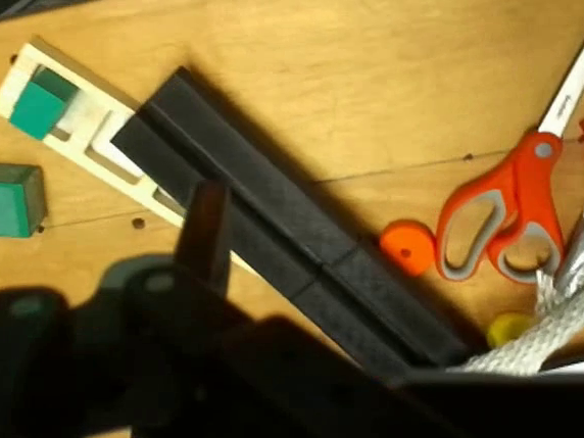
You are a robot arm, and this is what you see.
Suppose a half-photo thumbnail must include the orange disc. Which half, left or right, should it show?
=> right
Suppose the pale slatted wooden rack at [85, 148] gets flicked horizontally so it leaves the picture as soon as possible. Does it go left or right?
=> left
